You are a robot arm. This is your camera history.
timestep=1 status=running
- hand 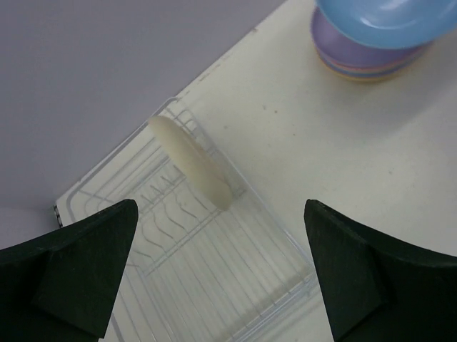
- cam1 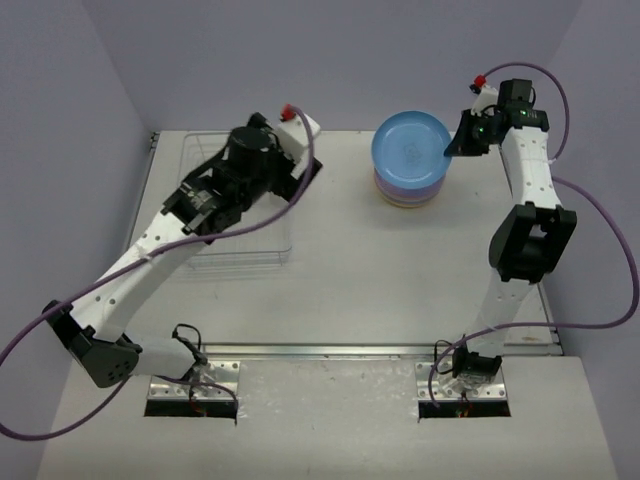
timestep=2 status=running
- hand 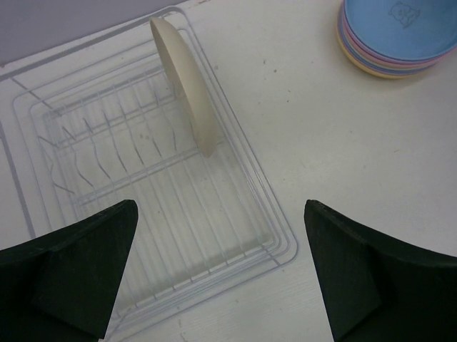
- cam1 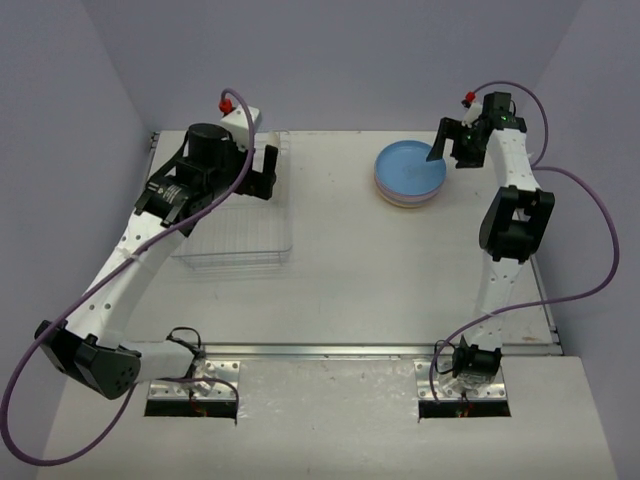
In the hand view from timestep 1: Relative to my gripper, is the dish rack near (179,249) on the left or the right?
left
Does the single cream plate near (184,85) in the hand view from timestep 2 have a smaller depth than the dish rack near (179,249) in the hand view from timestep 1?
yes
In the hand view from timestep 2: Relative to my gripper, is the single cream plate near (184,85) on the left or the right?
left
